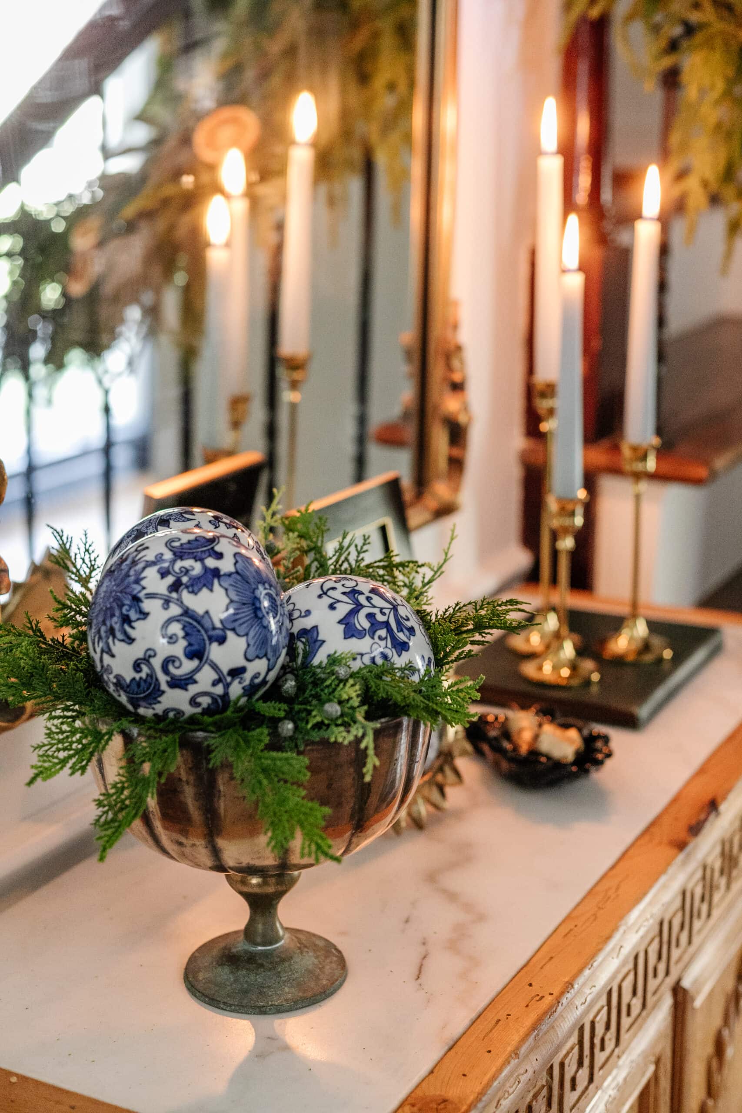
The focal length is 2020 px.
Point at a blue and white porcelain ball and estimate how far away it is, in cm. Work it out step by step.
Location: (186, 623)
Endpoints: (88, 646), (281, 601)
Apparent size = √((281 − 88)² + (646 − 601)²) = 198 px
Actual size ≈ 11.3 cm
Distance = focal length × actual size ÷ apparent size = 2020 × 11.3 ÷ 198 = 115.3 cm
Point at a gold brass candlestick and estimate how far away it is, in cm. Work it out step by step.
Location: (547, 612)
Endpoints: (536, 654), (547, 381)
Apparent size = √((547 − 536)² + (654 − 381)²) = 273 px
Actual size ≈ 24.5 cm
Distance = focal length × actual size ÷ apparent size = 2020 × 24.5 ÷ 273 = 181.3 cm
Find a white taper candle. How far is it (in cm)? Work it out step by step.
Location: (570, 371)
Endpoints: (567, 498), (572, 213)
Apparent size = √((572 − 567)² + (498 − 213)²) = 285 px
Actual size ≈ 24.1 cm
Distance = focal length × actual size ÷ apparent size = 2020 × 24.1 ÷ 285 = 170.8 cm
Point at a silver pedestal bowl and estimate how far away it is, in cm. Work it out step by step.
Location: (256, 871)
Endpoints: (196, 995), (383, 721)
Apparent size = √((383 − 196)² + (995 − 721)²) = 332 px
Actual size ≈ 19.6 cm
Distance = focal length × actual size ÷ apparent size = 2020 × 19.6 ÷ 332 = 119.3 cm
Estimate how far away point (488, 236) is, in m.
2.002
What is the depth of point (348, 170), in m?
1.727
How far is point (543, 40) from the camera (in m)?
2.026
